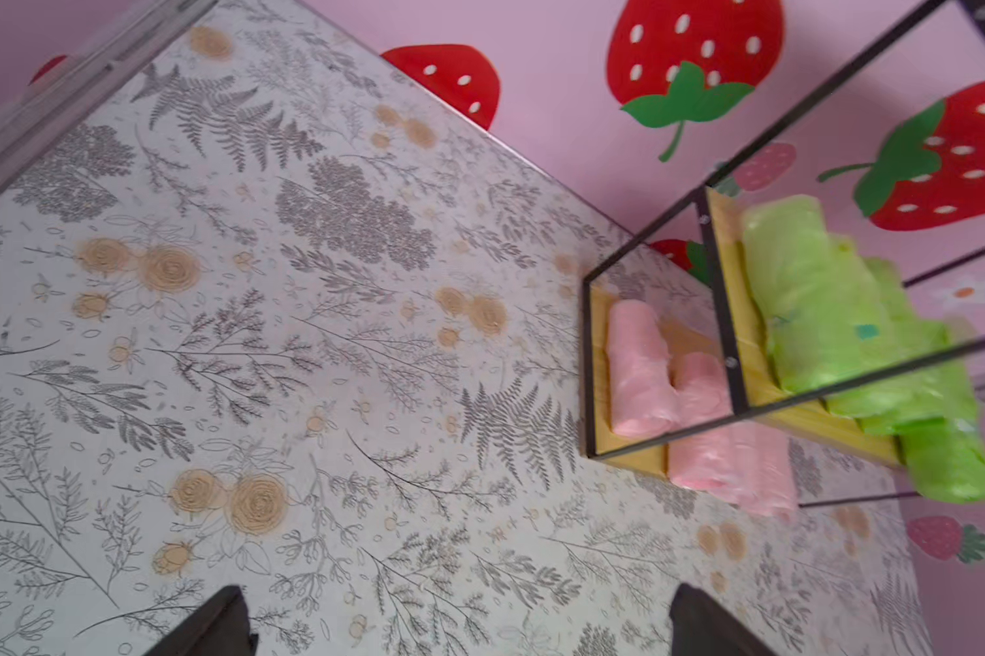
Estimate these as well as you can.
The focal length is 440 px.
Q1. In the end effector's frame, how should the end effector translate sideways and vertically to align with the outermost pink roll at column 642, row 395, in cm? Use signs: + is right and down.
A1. (17, 14)

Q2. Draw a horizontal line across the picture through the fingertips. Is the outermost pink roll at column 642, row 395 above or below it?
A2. above

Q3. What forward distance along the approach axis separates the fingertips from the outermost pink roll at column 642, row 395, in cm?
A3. 30

